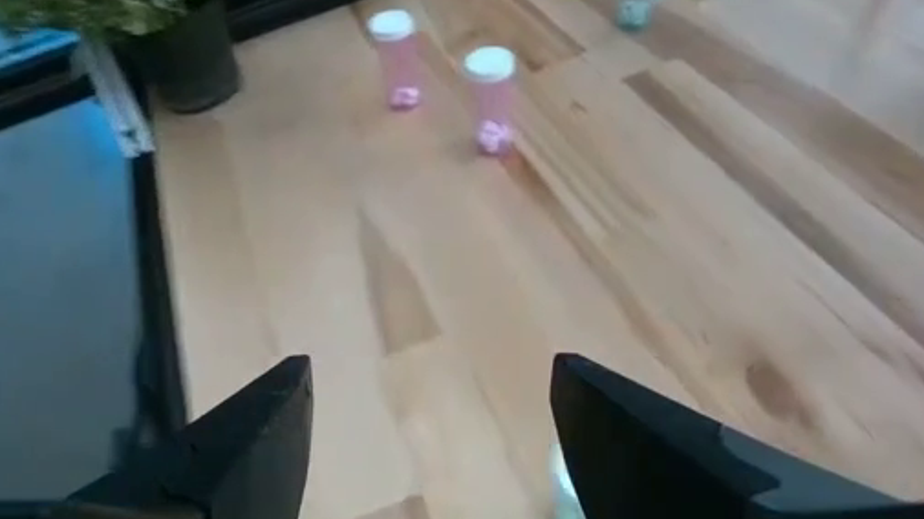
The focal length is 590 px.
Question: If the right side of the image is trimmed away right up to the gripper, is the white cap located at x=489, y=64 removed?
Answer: Yes

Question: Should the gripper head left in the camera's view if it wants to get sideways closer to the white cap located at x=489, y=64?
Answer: No

